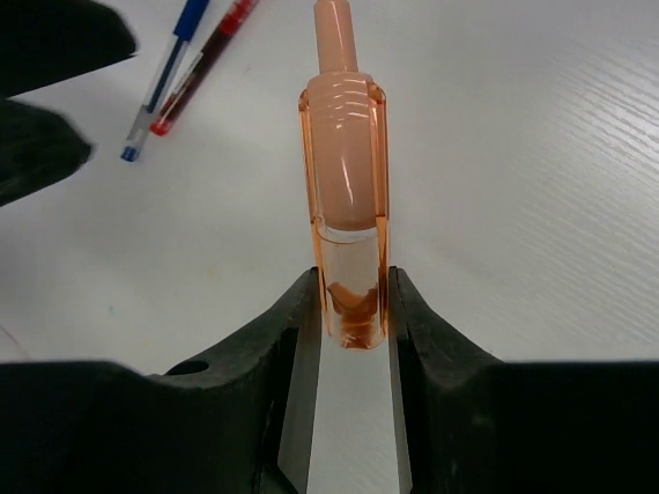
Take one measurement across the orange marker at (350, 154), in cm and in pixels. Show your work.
Physical size: about 2.5 cm
Endpoints: (304, 156), (388, 153)
Size in pixels = sqrt((388 - 304)^2 + (156 - 153)^2) = 84 px
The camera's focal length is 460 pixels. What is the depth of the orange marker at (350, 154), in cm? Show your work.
Depth = focal length * physical size / size in pixels = 460 * 2.5 / 84 = 13.7 cm
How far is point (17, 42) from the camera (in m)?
0.129
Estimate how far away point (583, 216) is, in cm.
20.5
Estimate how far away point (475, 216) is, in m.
0.221
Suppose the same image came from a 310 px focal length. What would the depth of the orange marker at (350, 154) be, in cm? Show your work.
Depth = focal length * physical size / size in pixels = 310 * 2.5 / 84 = 9.2 cm
